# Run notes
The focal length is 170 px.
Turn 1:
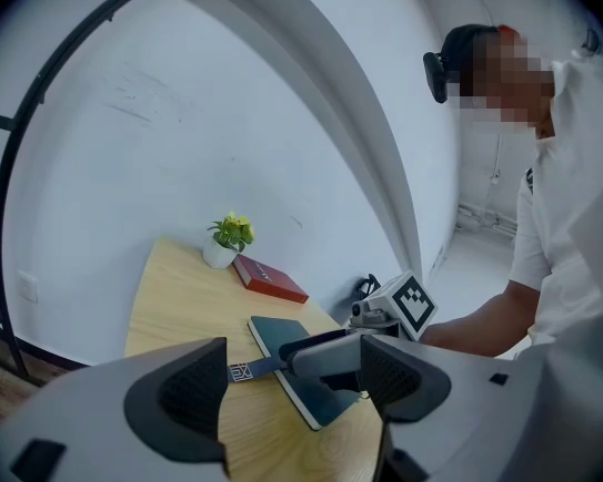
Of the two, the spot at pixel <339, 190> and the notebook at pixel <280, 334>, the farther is the spot at pixel <339, 190>.
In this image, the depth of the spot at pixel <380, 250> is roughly 116 cm.
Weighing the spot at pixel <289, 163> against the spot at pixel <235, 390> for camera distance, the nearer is the spot at pixel <235, 390>.
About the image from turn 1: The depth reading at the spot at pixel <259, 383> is 16 cm.
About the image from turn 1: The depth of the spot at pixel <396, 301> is 16 cm.
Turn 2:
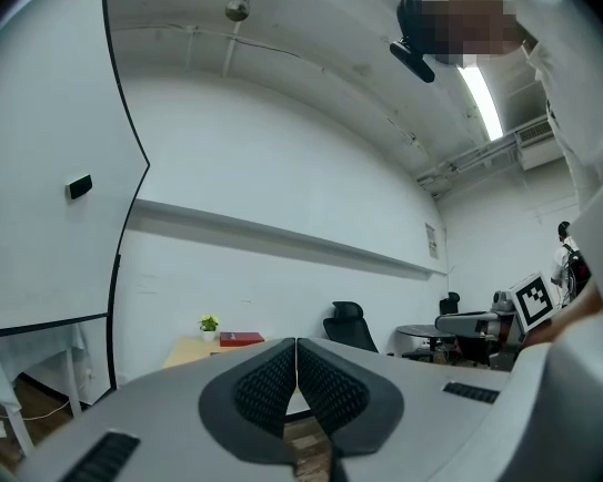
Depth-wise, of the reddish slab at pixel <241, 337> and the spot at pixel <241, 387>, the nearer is the spot at pixel <241, 387>.
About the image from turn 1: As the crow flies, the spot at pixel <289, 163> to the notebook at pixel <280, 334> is 51 cm.
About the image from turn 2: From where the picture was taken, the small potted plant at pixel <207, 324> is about 78 cm away.
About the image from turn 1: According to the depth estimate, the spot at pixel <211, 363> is 6 cm from the camera.
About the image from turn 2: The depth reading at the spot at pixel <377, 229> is 160 cm.
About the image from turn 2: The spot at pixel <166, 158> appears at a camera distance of 86 cm.
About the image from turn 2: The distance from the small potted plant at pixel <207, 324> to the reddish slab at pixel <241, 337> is 20 cm.
